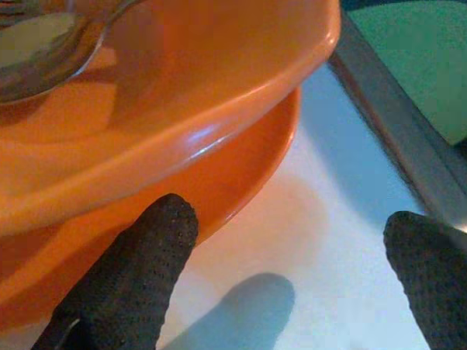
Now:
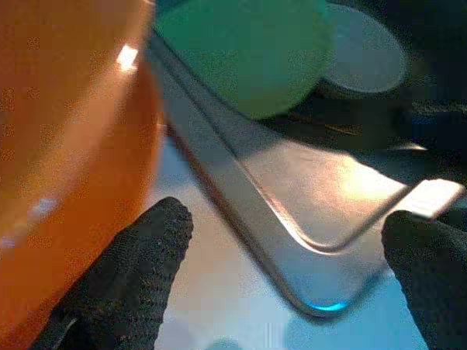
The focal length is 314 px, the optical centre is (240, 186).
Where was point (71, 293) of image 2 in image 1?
on the gripper
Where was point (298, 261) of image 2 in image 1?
out of view
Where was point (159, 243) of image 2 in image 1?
on the gripper
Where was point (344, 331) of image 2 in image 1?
out of view
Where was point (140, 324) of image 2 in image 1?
on the gripper
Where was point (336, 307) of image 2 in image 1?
out of view
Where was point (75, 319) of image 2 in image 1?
on the gripper
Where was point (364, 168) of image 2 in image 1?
out of view
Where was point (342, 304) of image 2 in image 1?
out of view
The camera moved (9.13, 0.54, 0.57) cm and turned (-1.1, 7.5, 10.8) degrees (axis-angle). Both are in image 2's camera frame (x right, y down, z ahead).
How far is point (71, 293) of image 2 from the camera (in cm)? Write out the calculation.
Same point in image 1: it moves with the camera, so can't triangulate
Estimated depth: about 5.9 cm
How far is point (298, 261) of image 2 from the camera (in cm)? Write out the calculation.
Same point in image 1: out of view, so can't triangulate
Estimated depth: about 14.2 cm
